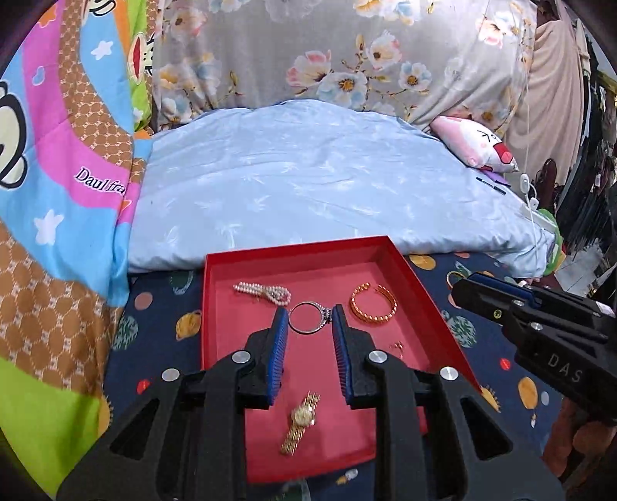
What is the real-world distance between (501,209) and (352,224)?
52.9cm

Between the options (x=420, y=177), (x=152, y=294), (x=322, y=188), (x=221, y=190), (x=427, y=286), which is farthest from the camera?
(x=420, y=177)

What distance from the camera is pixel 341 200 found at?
39.8 centimetres

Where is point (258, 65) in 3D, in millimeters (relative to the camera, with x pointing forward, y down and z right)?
(703, -720, -195)

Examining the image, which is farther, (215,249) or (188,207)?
(188,207)

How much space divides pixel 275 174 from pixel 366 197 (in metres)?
0.180

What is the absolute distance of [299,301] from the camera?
27.9cm

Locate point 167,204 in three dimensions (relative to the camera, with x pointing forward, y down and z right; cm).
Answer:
(33.9, -7.7, -23.3)

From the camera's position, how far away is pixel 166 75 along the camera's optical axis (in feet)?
2.020

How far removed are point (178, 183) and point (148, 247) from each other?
0.170m

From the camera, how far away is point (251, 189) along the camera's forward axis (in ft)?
1.298

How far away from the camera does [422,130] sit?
94.5cm

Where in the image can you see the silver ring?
[307,318]

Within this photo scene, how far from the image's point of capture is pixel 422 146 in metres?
0.816

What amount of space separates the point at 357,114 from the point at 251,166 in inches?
26.58

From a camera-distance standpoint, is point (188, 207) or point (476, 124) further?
point (476, 124)

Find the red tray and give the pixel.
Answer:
(376, 347)

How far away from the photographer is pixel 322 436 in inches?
6.59

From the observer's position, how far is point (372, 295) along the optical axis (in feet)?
0.968
